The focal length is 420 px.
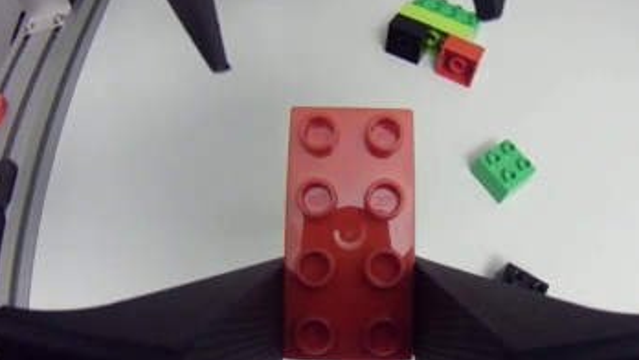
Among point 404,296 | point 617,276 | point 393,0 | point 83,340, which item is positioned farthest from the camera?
point 393,0

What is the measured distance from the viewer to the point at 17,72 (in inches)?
11.60

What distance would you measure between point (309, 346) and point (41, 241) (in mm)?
265

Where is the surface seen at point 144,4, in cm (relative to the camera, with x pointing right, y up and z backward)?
(-19.2, 18.4, -39.3)

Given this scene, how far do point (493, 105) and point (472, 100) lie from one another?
0.018 meters

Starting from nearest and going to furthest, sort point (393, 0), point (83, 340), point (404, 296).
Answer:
point (83, 340) → point (404, 296) → point (393, 0)

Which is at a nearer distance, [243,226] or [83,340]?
[83,340]

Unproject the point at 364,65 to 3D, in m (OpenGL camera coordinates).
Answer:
(0.037, 0.095, -0.336)

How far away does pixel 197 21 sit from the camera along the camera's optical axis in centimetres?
9.3

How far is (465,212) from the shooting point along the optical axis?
0.877ft

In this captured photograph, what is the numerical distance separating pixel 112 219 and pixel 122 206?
1.2 centimetres

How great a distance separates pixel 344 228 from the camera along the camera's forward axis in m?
0.097

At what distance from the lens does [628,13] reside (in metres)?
0.391

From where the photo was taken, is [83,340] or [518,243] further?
[518,243]

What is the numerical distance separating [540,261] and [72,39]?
0.428m

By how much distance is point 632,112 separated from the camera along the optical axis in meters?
0.309

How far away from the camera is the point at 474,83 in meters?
0.324

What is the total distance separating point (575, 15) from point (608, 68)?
8.6cm

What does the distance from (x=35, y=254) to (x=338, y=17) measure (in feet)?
1.079

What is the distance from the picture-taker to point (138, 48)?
0.356 metres

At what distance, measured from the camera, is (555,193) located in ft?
0.889

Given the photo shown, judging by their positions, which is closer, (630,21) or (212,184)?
(212,184)

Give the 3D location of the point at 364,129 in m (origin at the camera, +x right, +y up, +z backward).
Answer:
(0.011, 0.012, -0.102)
